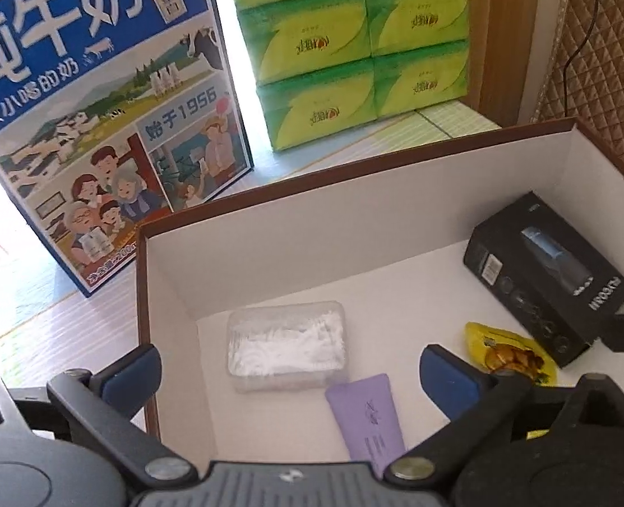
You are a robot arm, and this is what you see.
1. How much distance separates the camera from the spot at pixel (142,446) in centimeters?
6.6cm
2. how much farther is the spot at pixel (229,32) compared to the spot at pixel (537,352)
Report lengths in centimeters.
7.6cm
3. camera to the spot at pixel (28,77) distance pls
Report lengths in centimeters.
21.8cm
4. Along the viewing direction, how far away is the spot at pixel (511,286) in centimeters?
29.5cm
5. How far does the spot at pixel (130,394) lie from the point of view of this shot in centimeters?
11.0cm
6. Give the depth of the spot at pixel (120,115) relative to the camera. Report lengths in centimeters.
29.3cm
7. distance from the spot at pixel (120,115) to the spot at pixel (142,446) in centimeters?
29.5cm
